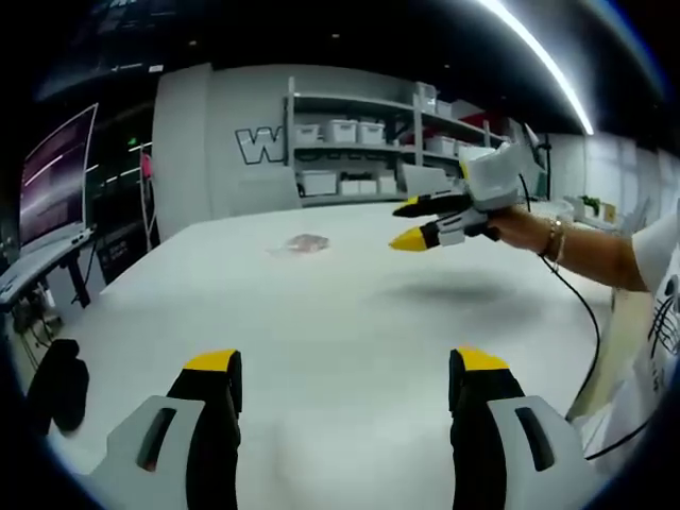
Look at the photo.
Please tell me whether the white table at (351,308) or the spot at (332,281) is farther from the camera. Probably the spot at (332,281).
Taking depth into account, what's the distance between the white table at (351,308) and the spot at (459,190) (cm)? About 23 centimetres, straight-line.
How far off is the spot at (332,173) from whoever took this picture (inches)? 122 inches.
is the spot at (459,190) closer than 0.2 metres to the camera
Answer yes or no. No
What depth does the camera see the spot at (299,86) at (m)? 2.78 metres.
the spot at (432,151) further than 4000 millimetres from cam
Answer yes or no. No
